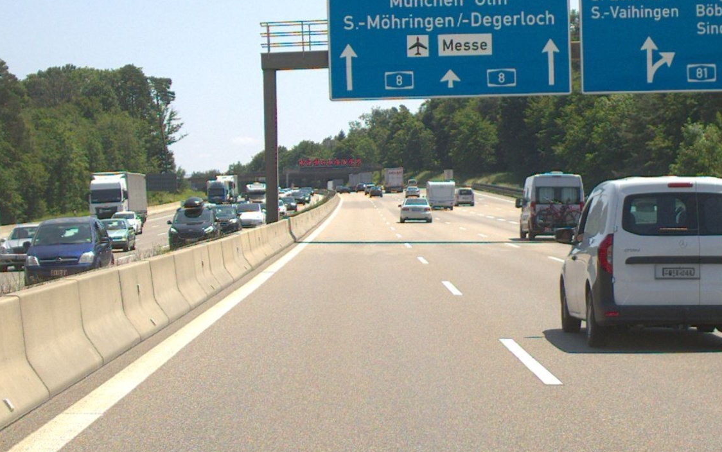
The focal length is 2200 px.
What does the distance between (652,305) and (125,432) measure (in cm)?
816

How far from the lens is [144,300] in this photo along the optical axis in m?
24.2

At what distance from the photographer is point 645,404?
16.5 meters

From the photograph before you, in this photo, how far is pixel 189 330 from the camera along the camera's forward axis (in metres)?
25.4

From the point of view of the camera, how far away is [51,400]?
53.1ft

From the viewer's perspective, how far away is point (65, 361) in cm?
1758

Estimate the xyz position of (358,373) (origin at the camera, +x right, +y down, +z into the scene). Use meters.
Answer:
(-0.03, 1.28, 19.29)

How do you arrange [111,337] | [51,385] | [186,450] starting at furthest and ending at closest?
[111,337] → [51,385] → [186,450]

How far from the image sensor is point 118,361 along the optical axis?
2023 centimetres

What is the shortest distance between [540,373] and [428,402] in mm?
2781

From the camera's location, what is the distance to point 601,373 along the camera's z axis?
63.4 ft

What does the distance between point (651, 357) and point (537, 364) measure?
1.64 m

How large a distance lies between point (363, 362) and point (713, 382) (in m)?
3.68

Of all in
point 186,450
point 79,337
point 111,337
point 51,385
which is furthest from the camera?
point 111,337

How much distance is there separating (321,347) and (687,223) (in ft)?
13.4

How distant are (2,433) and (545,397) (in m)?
4.77

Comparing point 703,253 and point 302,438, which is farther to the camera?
point 703,253

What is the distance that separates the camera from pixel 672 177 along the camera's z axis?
843 inches

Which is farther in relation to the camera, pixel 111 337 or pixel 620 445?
pixel 111 337

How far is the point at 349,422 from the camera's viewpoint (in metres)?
15.2

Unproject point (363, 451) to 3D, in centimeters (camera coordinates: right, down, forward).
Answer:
(2, 137, 1352)

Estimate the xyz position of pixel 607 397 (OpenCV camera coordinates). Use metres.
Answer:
(1.91, 1.32, 17.04)

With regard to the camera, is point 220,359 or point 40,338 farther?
point 220,359
